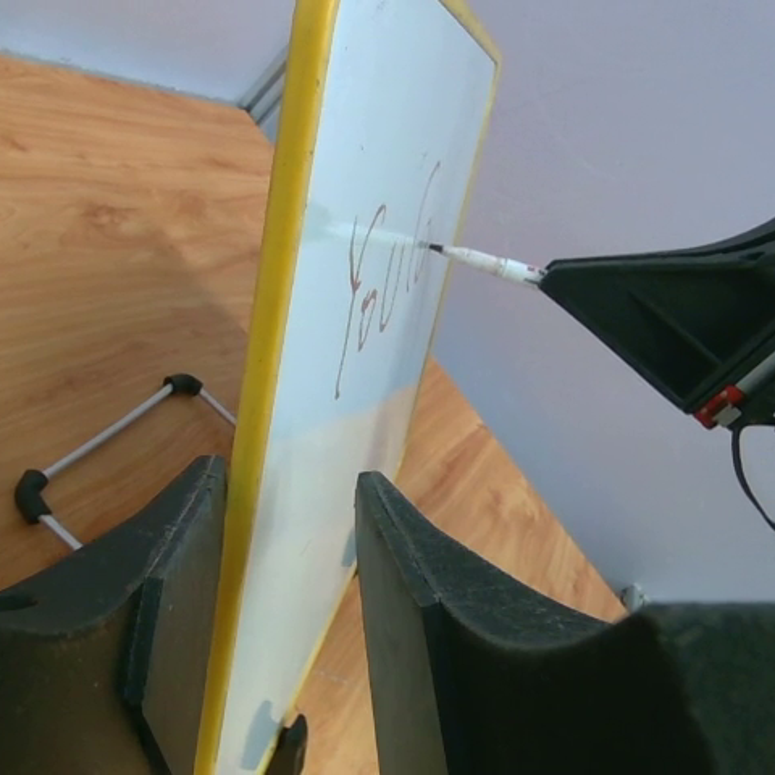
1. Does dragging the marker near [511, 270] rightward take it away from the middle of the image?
Yes.
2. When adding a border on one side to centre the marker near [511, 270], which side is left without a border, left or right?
Left.
